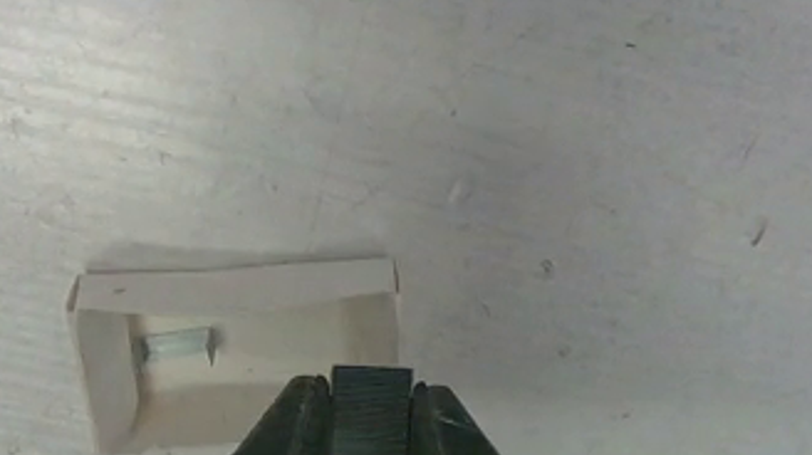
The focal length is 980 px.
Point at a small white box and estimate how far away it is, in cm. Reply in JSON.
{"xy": [308, 315], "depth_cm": 17.0}
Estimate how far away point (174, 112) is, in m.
0.153
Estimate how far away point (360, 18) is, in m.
0.149
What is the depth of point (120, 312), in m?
0.167
